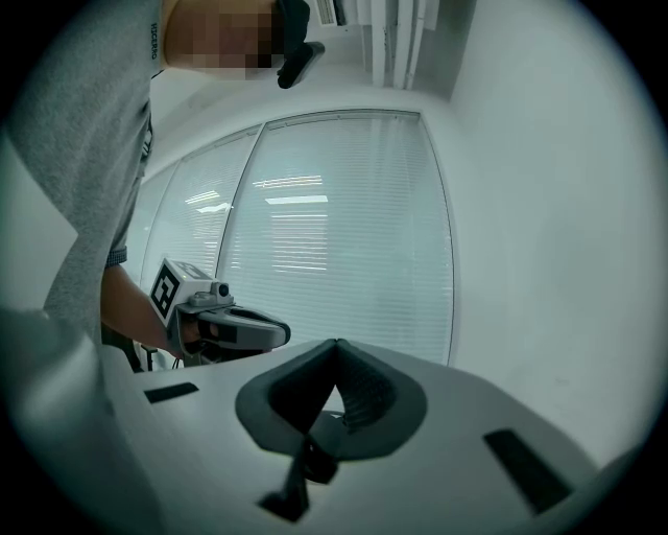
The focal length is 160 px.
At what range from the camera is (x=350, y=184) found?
680 mm

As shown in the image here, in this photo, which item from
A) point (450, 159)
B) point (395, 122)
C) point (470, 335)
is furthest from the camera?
point (395, 122)

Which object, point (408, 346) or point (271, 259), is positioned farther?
point (271, 259)

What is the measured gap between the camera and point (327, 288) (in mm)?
604

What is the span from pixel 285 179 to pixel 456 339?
3.427 feet

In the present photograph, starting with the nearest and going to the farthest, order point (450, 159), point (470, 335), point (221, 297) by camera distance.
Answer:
point (221, 297) → point (470, 335) → point (450, 159)

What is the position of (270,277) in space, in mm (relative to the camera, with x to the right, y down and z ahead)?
(-273, 64, 647)

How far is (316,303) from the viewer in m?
0.60

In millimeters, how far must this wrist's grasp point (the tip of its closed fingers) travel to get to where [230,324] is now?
92

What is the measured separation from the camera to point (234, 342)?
4.83 inches

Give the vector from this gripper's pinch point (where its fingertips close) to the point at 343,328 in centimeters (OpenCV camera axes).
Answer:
(4.1, 19.5, 46.0)

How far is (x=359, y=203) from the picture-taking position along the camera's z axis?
0.65 meters

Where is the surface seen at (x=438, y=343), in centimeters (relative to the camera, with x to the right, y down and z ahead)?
(39.5, 30.7, 50.0)

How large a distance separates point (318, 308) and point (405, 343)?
0.35 m

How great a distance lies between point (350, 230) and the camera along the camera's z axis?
0.64m

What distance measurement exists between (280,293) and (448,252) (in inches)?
27.73

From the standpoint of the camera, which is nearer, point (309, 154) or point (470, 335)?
point (470, 335)

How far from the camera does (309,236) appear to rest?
65.7 cm

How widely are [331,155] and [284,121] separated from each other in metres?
0.55

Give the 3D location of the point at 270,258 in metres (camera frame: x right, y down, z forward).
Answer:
(-0.280, -0.017, 0.664)

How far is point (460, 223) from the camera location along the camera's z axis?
551 millimetres

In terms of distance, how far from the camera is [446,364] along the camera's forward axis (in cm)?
47.2

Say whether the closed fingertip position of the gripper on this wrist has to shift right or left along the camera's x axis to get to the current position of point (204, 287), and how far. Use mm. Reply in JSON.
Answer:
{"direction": "left", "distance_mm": 162}

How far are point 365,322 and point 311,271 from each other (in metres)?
0.29

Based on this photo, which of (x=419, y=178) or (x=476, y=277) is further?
(x=419, y=178)

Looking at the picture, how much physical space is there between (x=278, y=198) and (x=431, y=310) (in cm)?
83.6

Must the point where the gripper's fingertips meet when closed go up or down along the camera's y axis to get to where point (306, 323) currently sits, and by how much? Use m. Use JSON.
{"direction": "down", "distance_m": 0.185}
